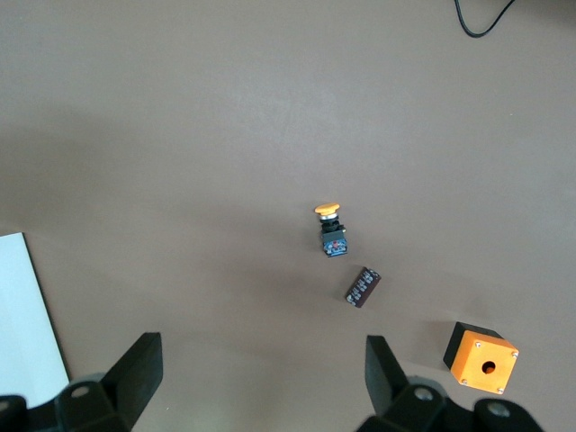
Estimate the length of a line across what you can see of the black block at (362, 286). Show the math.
True size ≈ 6.6 cm
Edges: (351, 304), (373, 271)
Size in pixels = √((373 - 351)² + (304 - 271)²) = 40 px
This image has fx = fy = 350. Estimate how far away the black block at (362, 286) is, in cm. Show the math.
Distance from the camera = focal length × true size / size in pixels = 350 × 6.6 / 40 = 57.8 cm
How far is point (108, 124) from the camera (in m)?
0.550
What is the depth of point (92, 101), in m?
0.545
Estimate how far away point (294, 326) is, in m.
0.596
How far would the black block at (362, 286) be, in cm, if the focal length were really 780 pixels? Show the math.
Distance from the camera = focal length × true size / size in pixels = 780 × 6.6 / 40 = 128.7 cm
